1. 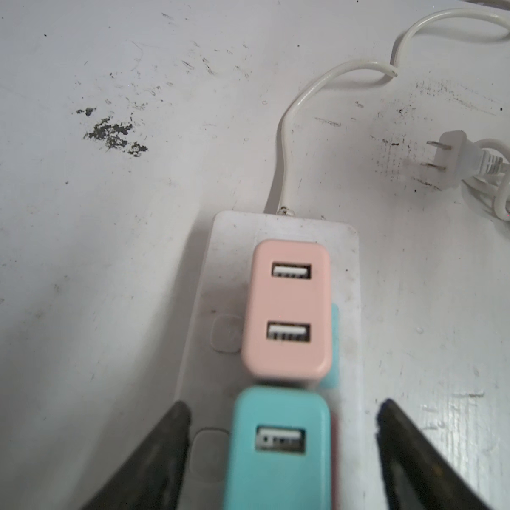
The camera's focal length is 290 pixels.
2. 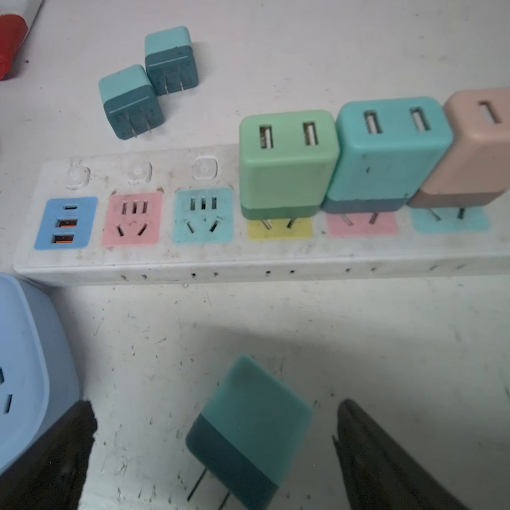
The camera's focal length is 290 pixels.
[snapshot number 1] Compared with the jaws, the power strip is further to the right in the image.
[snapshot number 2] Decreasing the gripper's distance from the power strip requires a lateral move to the left.
